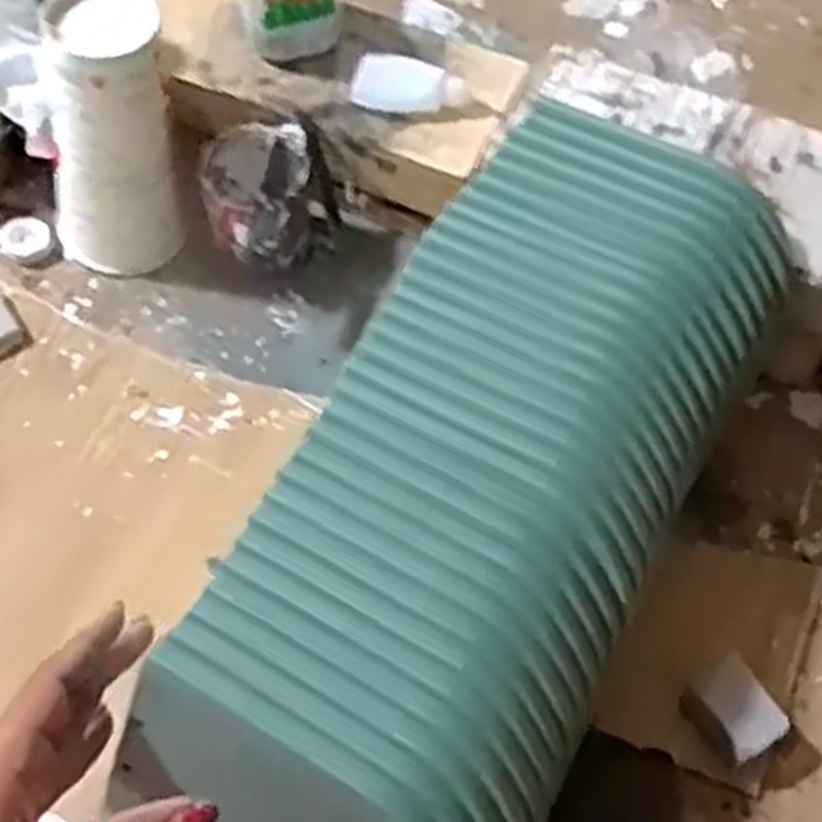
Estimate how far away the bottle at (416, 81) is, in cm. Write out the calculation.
Edges: (351, 78), (469, 100)
Actual span ≈ 7.4 cm
Span in the image = √((469 - 351)² + (100 - 78)²) = 120 px
Focal length ≈ 1190 px
Depth = focal length · actual span / span in the image = 1190 · 7.4 / 120 = 73.4 cm
